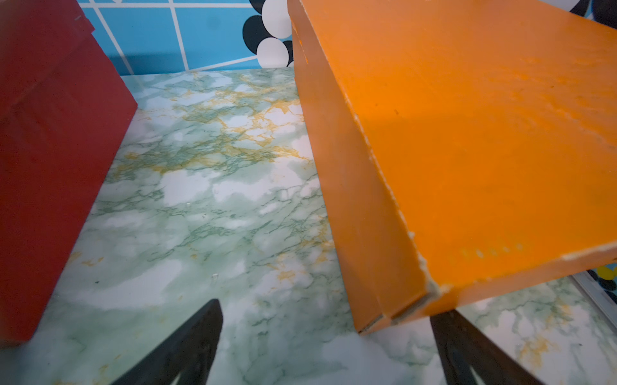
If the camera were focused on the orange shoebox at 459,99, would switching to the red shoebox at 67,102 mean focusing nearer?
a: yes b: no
b
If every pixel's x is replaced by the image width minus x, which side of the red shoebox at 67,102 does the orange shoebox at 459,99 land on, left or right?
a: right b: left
b
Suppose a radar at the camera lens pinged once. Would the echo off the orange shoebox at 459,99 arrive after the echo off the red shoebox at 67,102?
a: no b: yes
a
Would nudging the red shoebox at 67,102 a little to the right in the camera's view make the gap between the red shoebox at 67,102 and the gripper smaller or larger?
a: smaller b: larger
a
